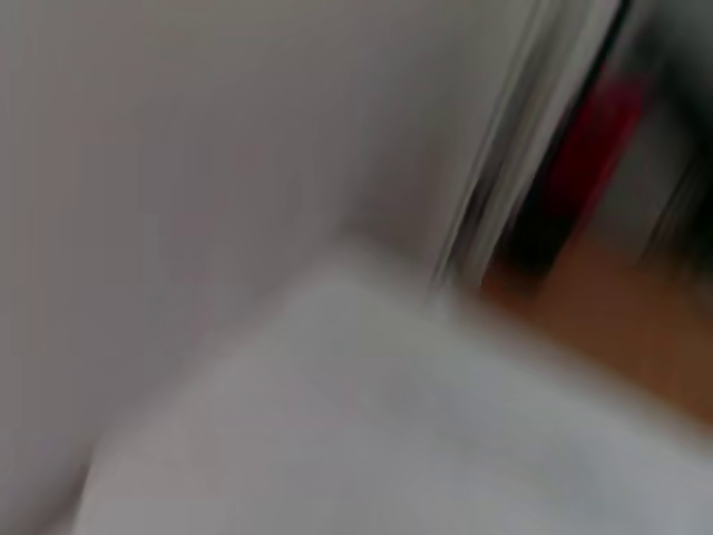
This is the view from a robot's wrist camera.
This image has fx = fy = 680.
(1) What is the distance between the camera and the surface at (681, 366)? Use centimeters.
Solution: 172.5 cm
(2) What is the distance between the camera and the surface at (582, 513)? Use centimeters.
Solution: 52.7 cm
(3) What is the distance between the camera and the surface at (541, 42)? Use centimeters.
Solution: 92.7 cm
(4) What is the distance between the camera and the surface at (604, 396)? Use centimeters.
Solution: 65.6 cm
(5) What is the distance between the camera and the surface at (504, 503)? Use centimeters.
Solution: 51.9 cm
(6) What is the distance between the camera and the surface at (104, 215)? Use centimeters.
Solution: 39.4 cm
